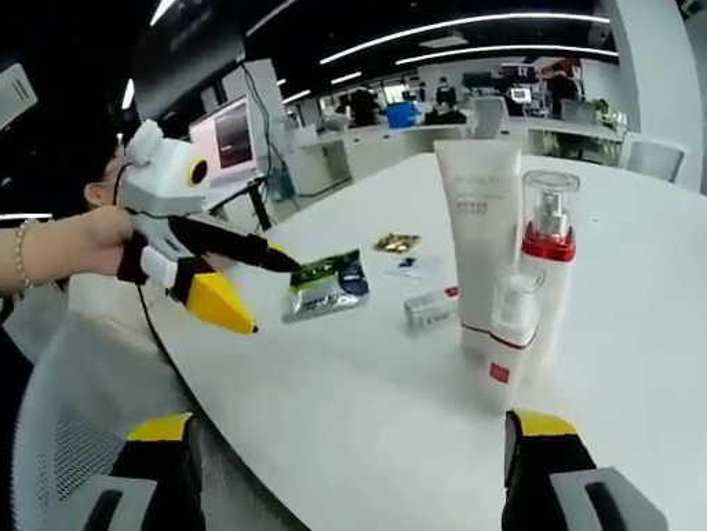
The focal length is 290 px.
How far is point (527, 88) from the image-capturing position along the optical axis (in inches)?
142.03

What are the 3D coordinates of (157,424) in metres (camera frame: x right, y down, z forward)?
(-0.074, 0.058, 0.079)

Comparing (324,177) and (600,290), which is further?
(324,177)

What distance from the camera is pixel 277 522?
6.11 inches

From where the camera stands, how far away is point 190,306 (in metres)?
0.163

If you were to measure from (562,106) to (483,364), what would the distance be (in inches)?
148.86

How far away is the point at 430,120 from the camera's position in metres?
2.499

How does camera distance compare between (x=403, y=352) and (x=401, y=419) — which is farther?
(x=403, y=352)

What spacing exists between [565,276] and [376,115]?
4.499 meters

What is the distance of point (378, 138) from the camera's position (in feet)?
8.845

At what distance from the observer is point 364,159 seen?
2.926 m

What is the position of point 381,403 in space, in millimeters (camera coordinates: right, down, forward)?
(24, 119, 232)

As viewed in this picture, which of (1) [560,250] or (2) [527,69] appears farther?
(2) [527,69]

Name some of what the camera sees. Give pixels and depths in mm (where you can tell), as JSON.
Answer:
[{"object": "mesh chair", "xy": [66, 413]}, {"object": "tube", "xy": [478, 255], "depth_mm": 202}]

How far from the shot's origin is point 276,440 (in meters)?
0.217

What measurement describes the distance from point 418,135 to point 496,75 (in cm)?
314.4

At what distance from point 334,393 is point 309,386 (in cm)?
2.9

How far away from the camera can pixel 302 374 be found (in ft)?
0.931
